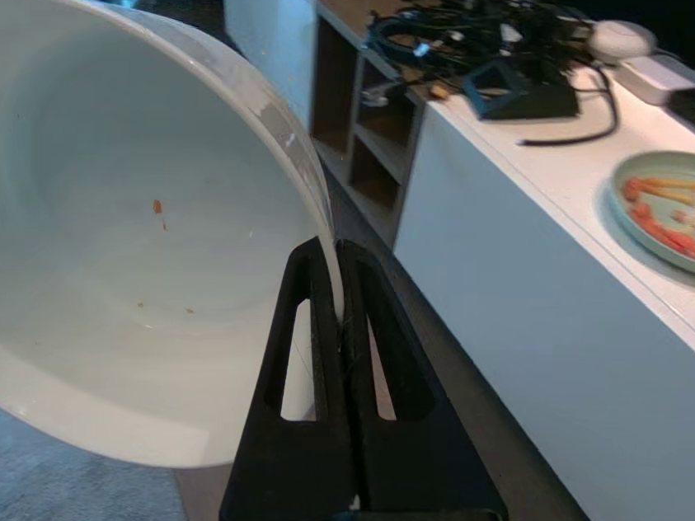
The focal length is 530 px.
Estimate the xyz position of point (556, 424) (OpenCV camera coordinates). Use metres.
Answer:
(0.267, 0.211, 0.707)

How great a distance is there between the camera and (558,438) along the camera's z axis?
2.338ft

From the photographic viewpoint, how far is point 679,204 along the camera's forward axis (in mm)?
622

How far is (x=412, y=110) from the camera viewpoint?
97.0cm

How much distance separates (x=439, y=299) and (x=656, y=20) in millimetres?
538

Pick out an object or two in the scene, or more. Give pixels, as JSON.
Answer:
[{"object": "dish", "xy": [66, 222]}]

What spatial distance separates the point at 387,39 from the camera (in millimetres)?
828

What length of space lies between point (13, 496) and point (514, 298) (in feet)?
2.491

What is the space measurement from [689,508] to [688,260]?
0.795 ft

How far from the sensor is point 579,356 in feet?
2.080

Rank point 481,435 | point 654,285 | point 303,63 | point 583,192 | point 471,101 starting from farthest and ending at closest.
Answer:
point 303,63
point 481,435
point 471,101
point 583,192
point 654,285

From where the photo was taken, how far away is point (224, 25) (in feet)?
5.892

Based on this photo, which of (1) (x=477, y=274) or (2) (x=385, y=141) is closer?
(1) (x=477, y=274)

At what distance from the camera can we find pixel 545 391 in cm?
71.0

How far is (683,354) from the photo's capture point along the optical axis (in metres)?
0.511

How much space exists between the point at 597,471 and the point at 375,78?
2.155 ft

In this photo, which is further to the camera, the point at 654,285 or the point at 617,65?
the point at 617,65

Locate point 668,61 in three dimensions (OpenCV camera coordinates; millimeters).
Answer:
(453, -283, 812)
